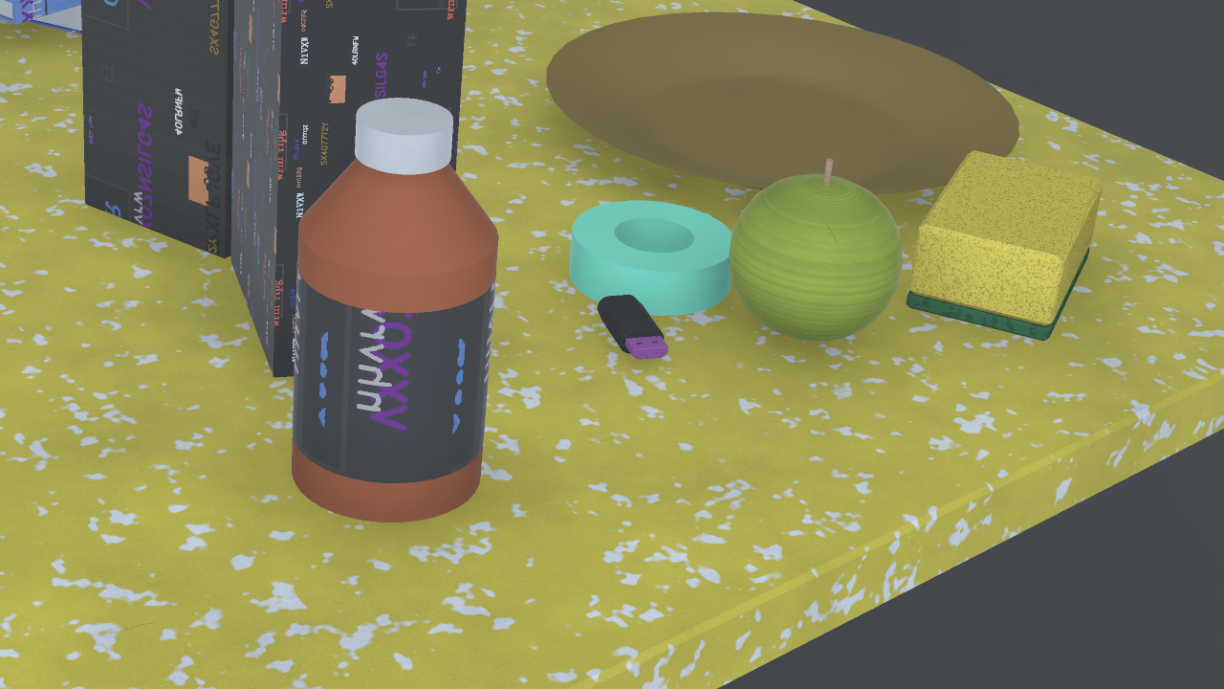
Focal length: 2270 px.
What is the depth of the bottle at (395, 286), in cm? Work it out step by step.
Real span ≈ 13.7 cm
Edge pixels: (386, 522), (404, 97)
Apparent span = √((404 − 386)² + (522 − 97)²) = 425 px
Depth = focal length × real span ÷ apparent span = 2270 × 13.7 ÷ 425 = 73.2 cm
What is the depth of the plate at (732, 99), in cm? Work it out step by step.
Real span ≈ 21.8 cm
Edge pixels: (546, 84), (1018, 122)
Apparent span = √((1018 − 546)² + (122 − 84)²) = 474 px
Depth = focal length × real span ÷ apparent span = 2270 × 21.8 ÷ 474 = 104.4 cm
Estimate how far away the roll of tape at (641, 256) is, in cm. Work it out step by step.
Real span ≈ 6.2 cm
Edge pixels: (571, 250), (728, 265)
Apparent span = √((728 − 571)² + (265 − 250)²) = 158 px
Depth = focal length × real span ÷ apparent span = 2270 × 6.2 ÷ 158 = 89.1 cm
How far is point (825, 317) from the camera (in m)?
0.846
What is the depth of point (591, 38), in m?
1.092
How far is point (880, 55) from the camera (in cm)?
111.8
